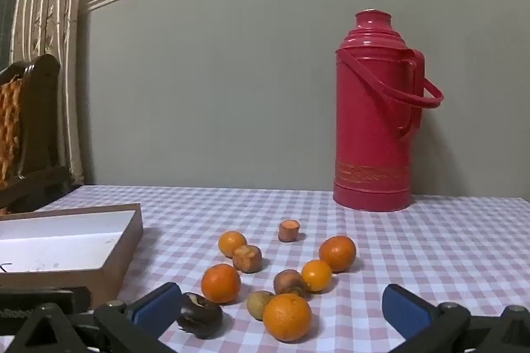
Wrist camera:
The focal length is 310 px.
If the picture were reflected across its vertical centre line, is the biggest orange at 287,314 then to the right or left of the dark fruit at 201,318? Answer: left
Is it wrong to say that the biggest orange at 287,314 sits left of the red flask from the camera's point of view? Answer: no
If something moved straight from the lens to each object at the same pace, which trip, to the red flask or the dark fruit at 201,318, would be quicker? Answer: the dark fruit
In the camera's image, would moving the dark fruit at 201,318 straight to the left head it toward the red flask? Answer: no
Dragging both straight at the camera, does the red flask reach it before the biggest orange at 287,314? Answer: no
